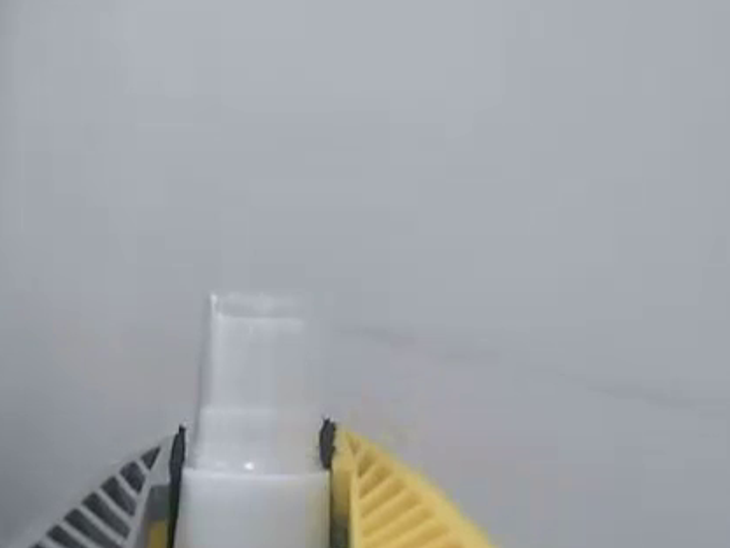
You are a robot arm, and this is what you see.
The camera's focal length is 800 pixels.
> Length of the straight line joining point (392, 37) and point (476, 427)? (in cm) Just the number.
31.9
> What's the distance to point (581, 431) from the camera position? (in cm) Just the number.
57.8
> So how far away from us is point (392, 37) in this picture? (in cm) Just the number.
66.5
